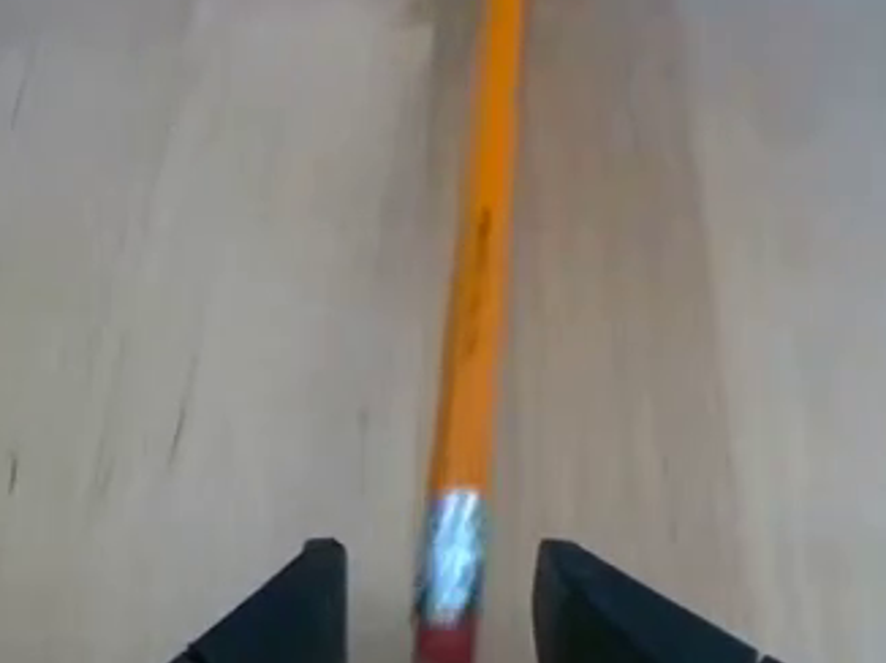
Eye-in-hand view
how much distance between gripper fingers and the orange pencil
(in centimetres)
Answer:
roughly 1.5cm
